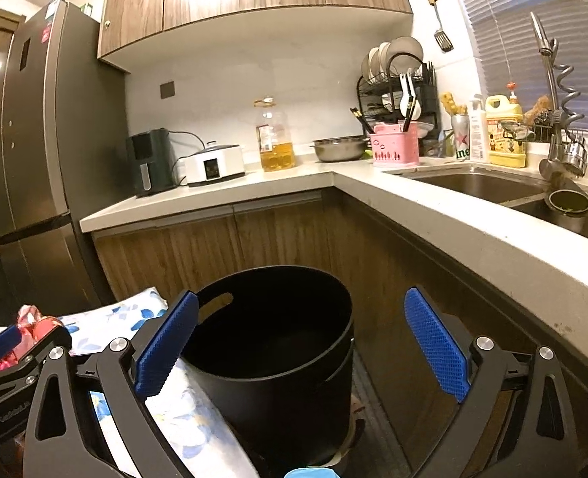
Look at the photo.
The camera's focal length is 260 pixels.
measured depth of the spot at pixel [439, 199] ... 325 mm
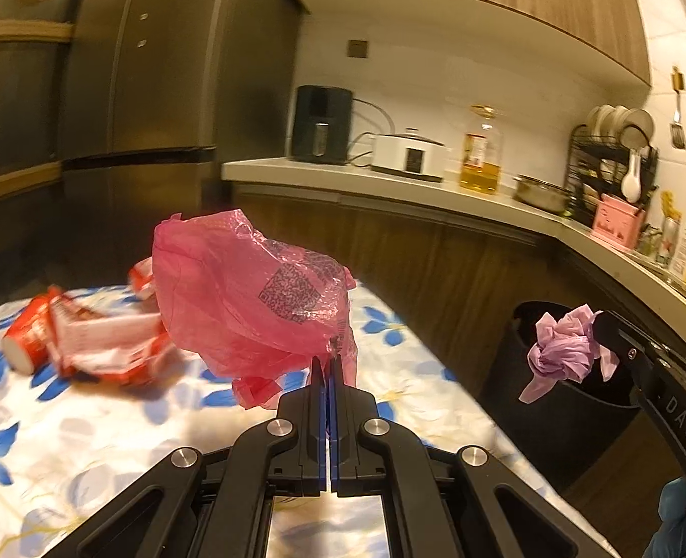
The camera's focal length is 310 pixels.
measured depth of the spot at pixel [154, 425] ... 204 mm
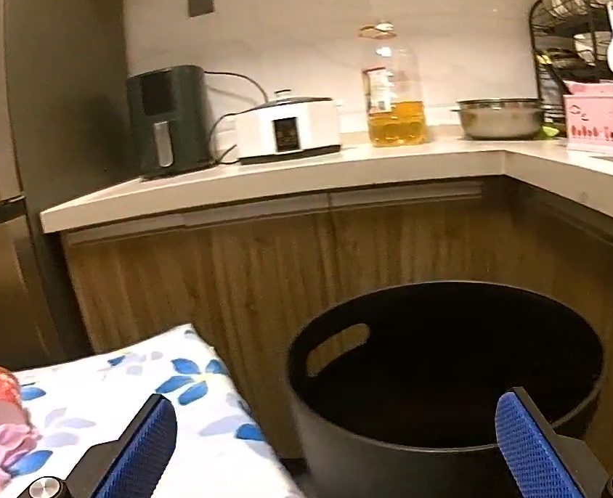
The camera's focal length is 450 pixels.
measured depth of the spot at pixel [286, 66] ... 1288 mm
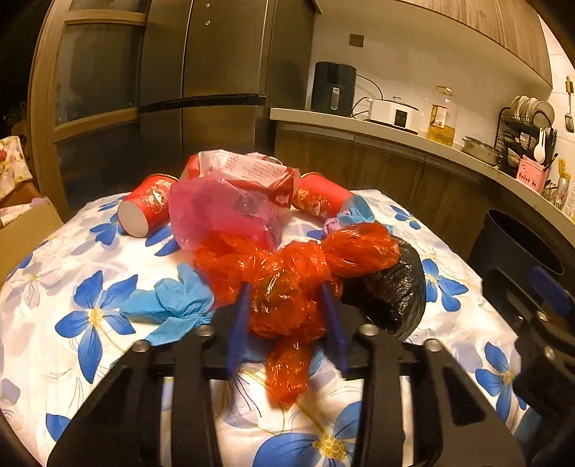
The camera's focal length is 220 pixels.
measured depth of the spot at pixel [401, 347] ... 68 mm
